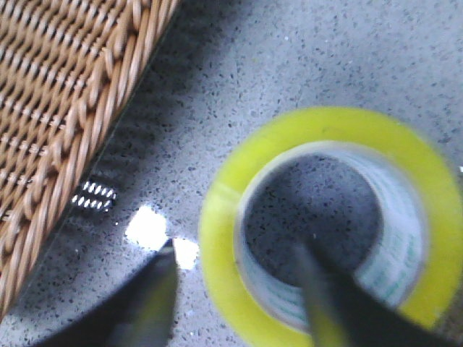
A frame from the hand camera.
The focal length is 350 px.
Sweeping right in the camera image, does the gripper travel toward or away from the tape near (359, 136)?
Toward
Mirror this picture across its horizontal midline: is the brown basket near (74, 57) now right or left of centre?
Left
